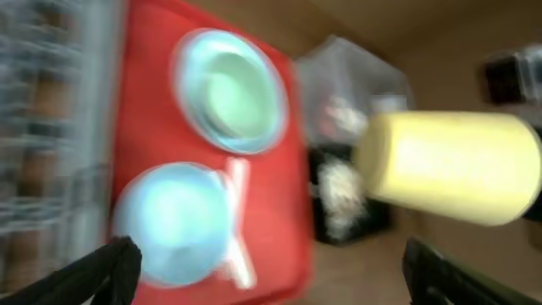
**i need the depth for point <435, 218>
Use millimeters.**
I'd estimate 838mm.

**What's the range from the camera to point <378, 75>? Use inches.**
Point <378, 75> sits about 25.5in away.

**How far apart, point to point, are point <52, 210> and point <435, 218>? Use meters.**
About 0.931m, straight-line.

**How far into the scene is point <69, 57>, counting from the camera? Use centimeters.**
Estimated at 26.2cm.

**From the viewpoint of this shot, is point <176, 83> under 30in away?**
Yes

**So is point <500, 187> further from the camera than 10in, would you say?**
No

